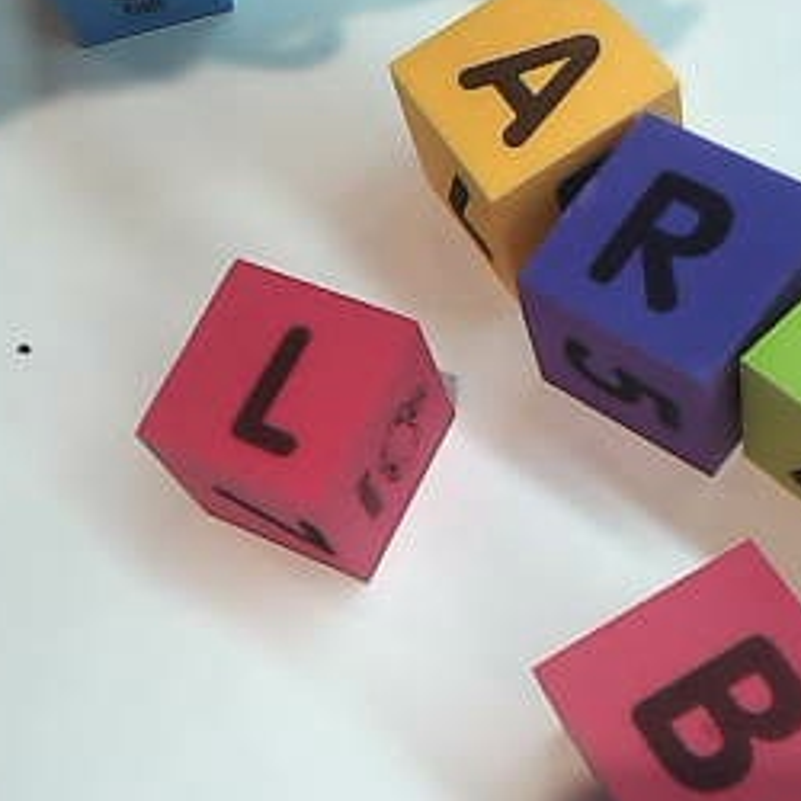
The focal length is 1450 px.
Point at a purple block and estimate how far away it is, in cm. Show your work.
Pixel: (687, 245)
Edge pixels: (600, 411), (740, 155)
Apparent size = √((740 − 600)² + (411 − 155)²) = 292 px
Real size ≈ 6.7 cm
Depth = focal length × real size / apparent size = 1450 × 6.7 / 292 = 33.3 cm
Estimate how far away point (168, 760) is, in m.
0.36
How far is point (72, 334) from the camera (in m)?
0.42
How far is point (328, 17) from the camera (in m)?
0.43
